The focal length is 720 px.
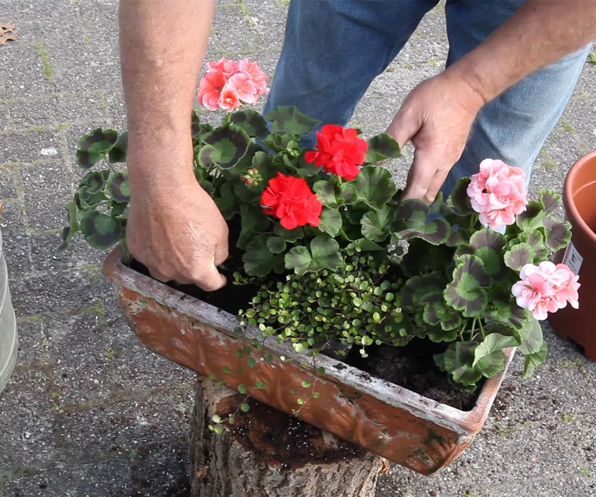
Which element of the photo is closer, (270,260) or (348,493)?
(270,260)

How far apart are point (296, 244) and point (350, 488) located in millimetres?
616

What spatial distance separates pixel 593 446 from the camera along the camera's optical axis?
2.17 meters

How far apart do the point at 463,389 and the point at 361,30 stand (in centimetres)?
90

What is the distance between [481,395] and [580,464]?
1074mm

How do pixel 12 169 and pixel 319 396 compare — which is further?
pixel 12 169

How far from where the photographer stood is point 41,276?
2441 mm

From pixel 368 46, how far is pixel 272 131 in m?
0.50

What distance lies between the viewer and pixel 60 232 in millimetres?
2576

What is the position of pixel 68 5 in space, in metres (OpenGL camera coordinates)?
(-1.15, 1.21, -3.59)

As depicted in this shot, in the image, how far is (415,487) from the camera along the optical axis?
6.66ft

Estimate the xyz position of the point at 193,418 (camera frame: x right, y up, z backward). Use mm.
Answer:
(-261, -424, -1798)

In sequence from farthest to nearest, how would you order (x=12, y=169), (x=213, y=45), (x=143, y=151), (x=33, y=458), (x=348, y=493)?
(x=213, y=45) → (x=12, y=169) → (x=33, y=458) → (x=348, y=493) → (x=143, y=151)

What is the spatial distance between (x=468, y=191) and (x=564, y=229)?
24cm

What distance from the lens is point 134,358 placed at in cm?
225

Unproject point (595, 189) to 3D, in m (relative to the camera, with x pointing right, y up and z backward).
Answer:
(0.99, 0.20, -2.39)

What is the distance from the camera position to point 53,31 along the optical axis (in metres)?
3.42

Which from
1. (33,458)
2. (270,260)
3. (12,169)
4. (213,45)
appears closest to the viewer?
(270,260)

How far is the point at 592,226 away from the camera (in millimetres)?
2459

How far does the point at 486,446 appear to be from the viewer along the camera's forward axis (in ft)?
7.05

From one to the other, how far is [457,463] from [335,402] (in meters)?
0.92

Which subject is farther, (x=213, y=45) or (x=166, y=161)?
(x=213, y=45)

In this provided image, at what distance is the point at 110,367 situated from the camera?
7.27 ft
